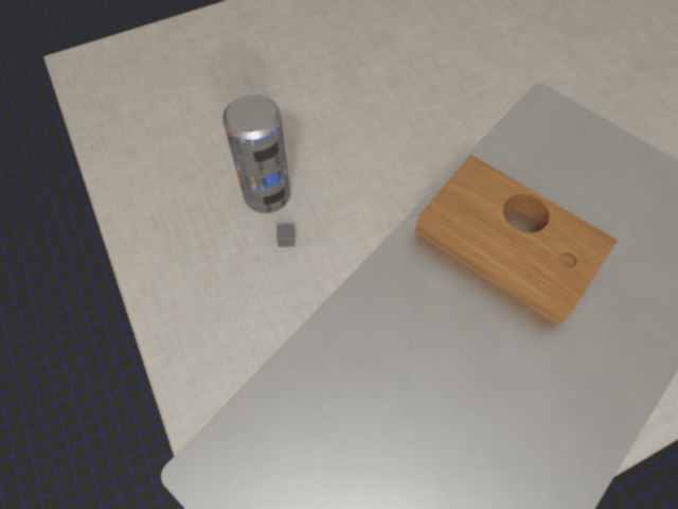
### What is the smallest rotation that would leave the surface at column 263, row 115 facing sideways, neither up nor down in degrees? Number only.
90

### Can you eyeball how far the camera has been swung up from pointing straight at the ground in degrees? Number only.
28

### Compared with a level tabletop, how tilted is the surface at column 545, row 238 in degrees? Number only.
0

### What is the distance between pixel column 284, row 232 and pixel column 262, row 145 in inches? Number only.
4.2

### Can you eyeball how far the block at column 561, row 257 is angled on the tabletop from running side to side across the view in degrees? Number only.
38

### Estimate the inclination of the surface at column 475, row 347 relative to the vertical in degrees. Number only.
90

